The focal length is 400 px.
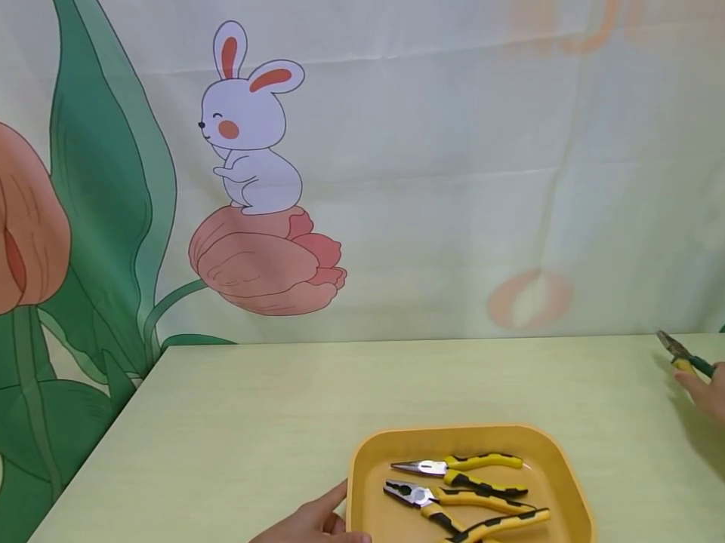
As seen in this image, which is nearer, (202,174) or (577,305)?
(202,174)

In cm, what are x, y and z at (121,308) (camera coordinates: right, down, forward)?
(-39.2, 6.7, 67.7)

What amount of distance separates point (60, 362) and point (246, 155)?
391 millimetres

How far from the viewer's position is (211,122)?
491 mm

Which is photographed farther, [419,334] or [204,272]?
[419,334]

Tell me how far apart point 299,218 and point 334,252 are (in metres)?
0.077

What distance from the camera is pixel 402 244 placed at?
0.592 meters

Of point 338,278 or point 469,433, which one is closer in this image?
point 469,433

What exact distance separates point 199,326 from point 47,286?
0.780 feet

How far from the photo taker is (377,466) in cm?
50.7

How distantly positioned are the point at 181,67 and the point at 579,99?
45.5 centimetres

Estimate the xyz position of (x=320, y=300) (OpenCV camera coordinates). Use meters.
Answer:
(-0.069, 0.053, 0.669)

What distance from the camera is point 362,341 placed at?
0.745 m

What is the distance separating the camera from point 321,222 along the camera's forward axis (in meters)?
0.571

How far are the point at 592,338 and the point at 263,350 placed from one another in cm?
58.9

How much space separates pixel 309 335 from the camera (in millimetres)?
727

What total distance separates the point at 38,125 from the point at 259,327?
43.4 centimetres

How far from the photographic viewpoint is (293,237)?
23.19 inches

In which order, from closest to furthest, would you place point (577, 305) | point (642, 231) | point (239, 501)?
1. point (239, 501)
2. point (642, 231)
3. point (577, 305)

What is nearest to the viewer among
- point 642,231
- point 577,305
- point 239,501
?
point 239,501

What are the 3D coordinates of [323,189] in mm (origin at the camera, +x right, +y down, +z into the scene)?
(-51, -122, 540)

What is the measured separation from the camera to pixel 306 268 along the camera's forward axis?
625mm

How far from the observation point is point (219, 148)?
0.507 metres
